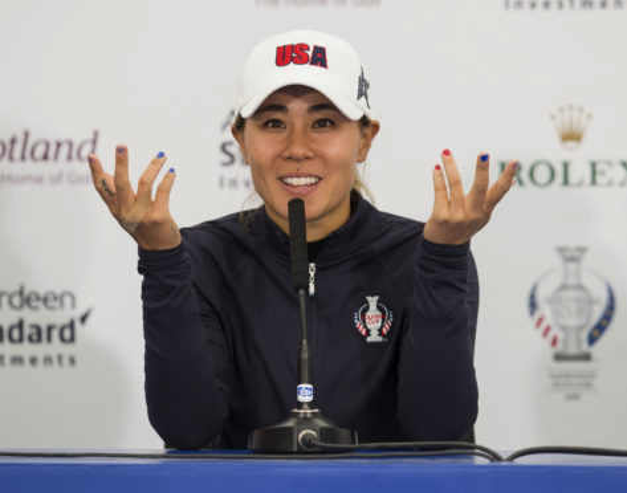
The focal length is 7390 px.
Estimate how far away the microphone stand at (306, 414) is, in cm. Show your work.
Opposite edges: (290, 200), (345, 445)
Real size: about 27.2 cm
Apparent size = sqrt((345 - 290)^2 + (445 - 200)^2) = 251 px
Depth = focal length * real size / apparent size = 7390 * 27.2 / 251 = 800.8 cm
